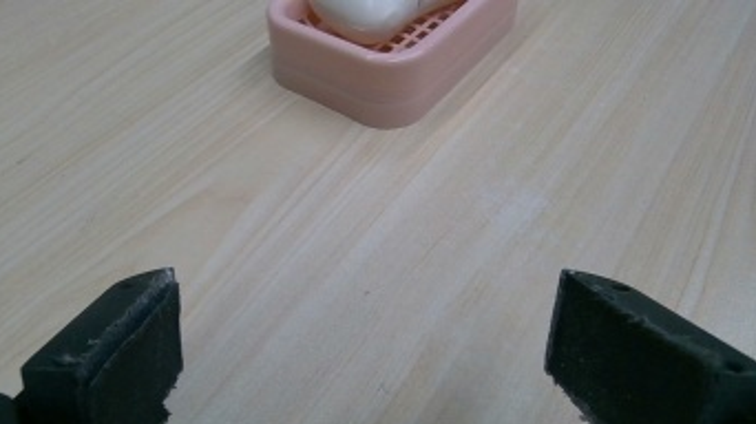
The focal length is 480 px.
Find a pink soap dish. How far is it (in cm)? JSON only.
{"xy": [383, 82], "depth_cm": 20.3}
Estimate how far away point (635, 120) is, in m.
0.21
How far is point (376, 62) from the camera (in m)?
0.20
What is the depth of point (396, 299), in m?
0.17
